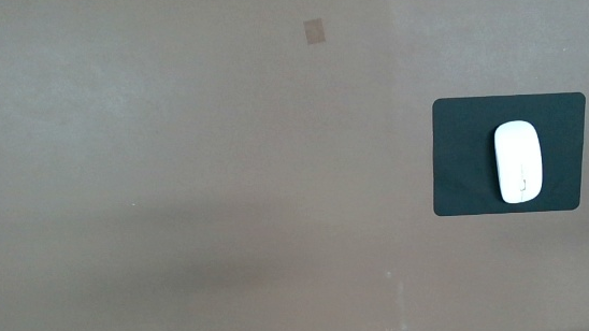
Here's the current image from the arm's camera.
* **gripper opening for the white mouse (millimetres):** 59
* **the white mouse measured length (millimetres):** 110
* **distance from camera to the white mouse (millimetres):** 551
